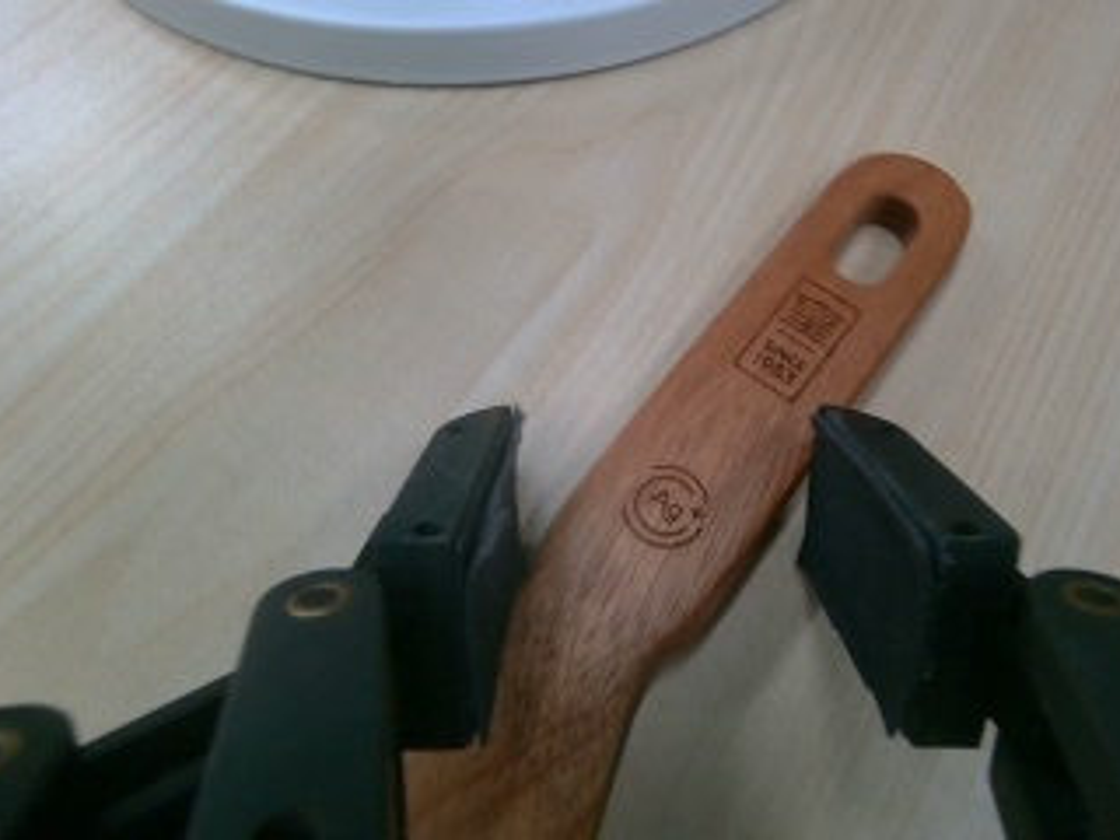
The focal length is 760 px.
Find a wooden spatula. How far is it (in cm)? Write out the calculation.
Pixel: (649, 547)
Edge pixels: (603, 457), (757, 554)
Span in pixels = √((757 − 603)² + (554 − 457)²) = 182 px
Physical span ≈ 2.5 cm
Distance from the camera = focal length × physical span / span in pixels = 760 × 2.5 / 182 = 10.4 cm
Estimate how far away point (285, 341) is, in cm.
12.3
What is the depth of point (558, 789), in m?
0.093
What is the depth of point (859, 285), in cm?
12.0
